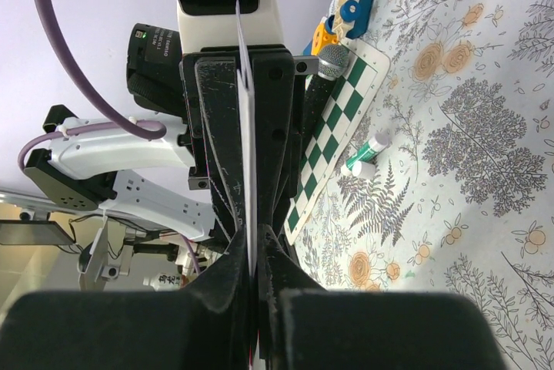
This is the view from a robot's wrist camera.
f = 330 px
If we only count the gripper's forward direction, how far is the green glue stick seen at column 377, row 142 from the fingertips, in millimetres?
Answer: Something like 201 mm.
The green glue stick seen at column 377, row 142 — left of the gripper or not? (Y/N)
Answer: N.
